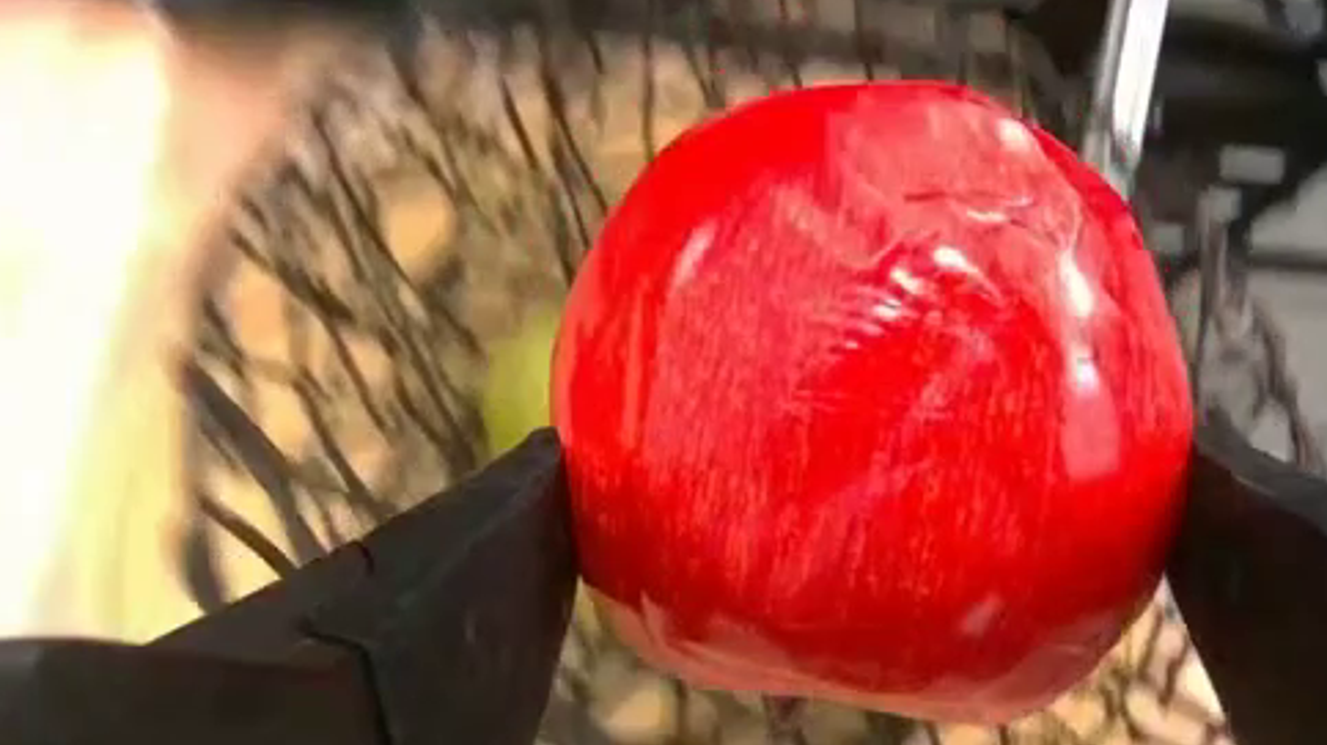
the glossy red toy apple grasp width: 6.9 centimeters
